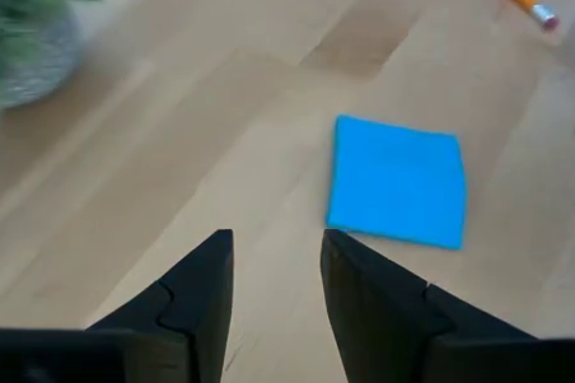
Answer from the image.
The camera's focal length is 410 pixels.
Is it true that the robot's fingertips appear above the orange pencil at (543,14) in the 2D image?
No

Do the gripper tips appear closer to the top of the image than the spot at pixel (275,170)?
No

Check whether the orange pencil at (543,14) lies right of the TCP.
Yes

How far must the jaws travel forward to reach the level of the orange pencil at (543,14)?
23 cm

